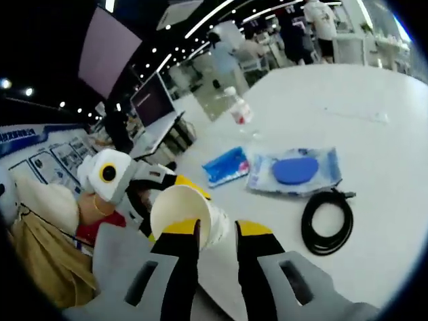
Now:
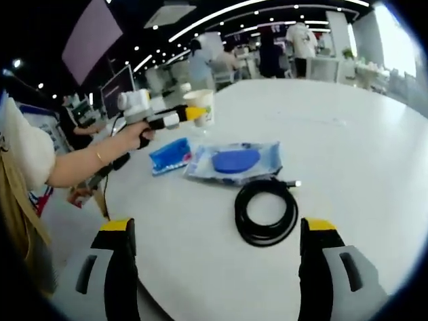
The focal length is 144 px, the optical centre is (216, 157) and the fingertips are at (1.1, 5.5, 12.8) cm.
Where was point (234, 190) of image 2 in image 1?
[298, 202]
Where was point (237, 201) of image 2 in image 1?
[304, 214]
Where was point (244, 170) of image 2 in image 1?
[306, 181]
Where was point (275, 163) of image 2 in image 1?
[335, 173]
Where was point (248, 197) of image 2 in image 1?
[313, 210]
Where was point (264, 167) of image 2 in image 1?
[325, 178]
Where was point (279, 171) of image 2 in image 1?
[339, 183]
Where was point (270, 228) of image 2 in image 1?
[332, 239]
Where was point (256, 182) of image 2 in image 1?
[319, 195]
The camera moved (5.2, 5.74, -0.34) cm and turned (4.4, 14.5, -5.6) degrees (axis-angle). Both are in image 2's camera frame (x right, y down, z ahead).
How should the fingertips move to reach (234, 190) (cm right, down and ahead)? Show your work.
In image 1: (298, 202)
Lens distortion: too large to triangulate
Depth by eye ≈ 26.7 cm
Right of the camera ≈ 3.4 cm
Down from the camera ≈ 6.3 cm
From the fingertips = (right, down, depth) - fingertips = (3.4, 6.3, 26.7) - (1.1, 5.5, 12.8) = (2.3, 0.8, 13.9) cm
Between the fingers? no
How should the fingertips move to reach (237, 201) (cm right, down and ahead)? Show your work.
In image 1: (304, 214)
Lens distortion: too large to triangulate
Depth by eye ≈ 22.6 cm
Right of the camera ≈ 3.3 cm
Down from the camera ≈ 7.1 cm
From the fingertips = (right, down, depth) - fingertips = (3.3, 7.1, 22.6) - (1.1, 5.5, 12.8) = (2.2, 1.6, 9.8) cm
Between the fingers? no
